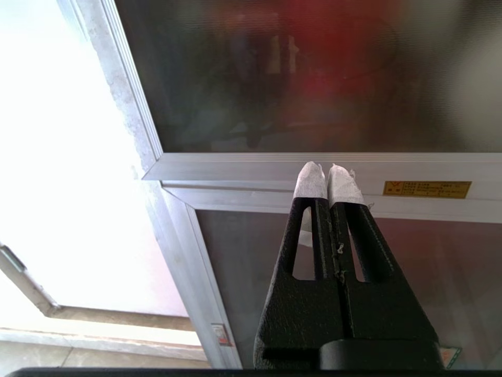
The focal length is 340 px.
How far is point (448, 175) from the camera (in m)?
0.35
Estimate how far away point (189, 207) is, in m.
0.42
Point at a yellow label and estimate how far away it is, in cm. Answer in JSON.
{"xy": [429, 189], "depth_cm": 35.8}
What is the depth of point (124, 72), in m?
0.32
